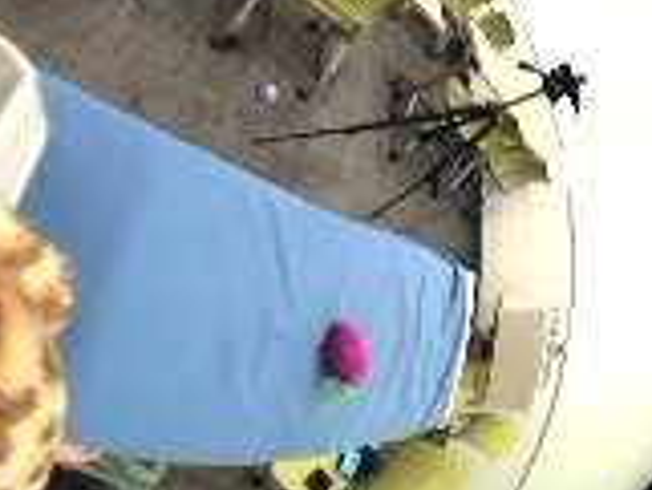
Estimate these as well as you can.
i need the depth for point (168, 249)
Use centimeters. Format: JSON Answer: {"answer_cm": 38.1}
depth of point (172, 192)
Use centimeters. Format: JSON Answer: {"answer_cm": 38.4}
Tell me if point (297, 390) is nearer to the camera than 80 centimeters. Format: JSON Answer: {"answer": true}
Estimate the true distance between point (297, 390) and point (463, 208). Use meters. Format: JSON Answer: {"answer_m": 2.552}
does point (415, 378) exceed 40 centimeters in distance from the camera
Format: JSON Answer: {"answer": true}
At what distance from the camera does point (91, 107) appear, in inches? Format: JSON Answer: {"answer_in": 11.8}
